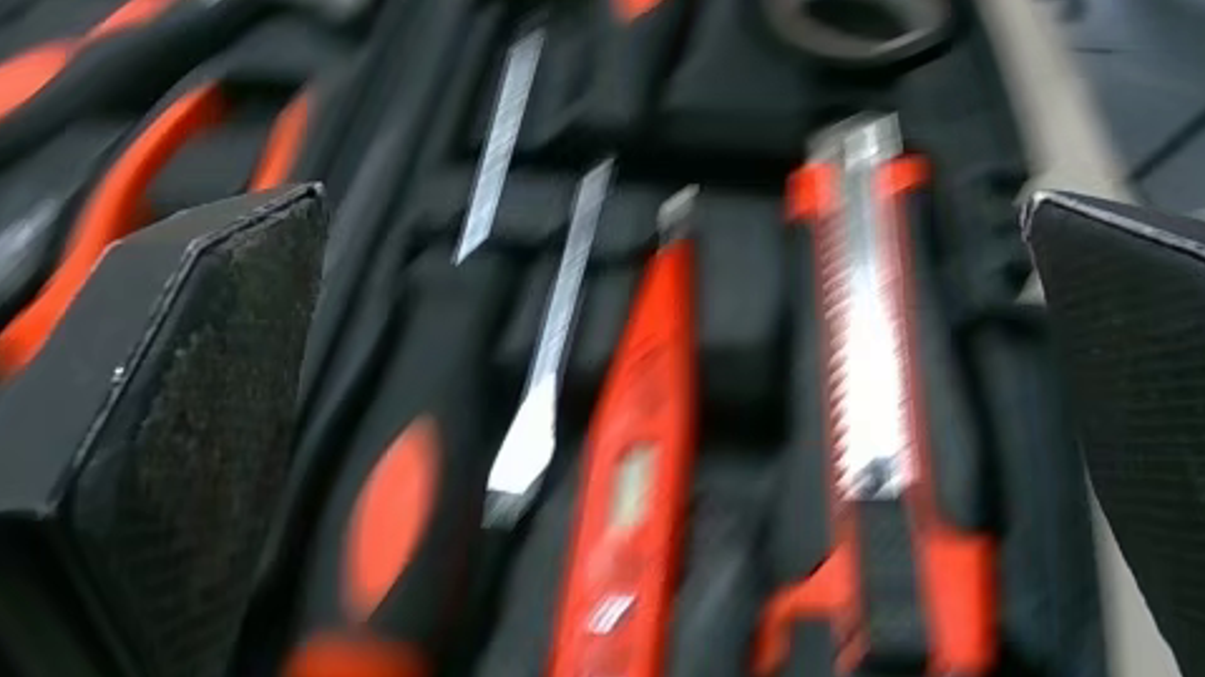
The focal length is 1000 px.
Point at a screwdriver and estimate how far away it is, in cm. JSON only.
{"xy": [605, 675], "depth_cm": 15.7}
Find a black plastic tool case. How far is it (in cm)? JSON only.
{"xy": [725, 122], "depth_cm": 23.4}
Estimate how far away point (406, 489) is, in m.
0.17
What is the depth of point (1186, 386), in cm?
7.3
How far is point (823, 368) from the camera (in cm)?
19.2
